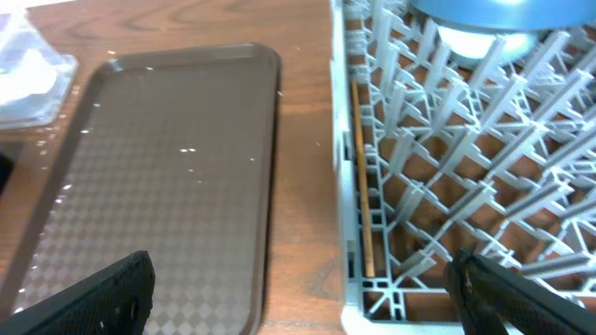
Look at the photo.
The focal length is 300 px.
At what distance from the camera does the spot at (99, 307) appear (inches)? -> Roughly 2.8 in
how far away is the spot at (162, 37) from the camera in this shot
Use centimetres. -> Roughly 50.9 cm
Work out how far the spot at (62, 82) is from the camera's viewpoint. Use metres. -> Roughly 0.477 m
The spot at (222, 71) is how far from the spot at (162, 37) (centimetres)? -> Roughly 14.9 cm
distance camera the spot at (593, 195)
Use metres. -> Roughly 0.290 m
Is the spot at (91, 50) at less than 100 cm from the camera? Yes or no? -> Yes
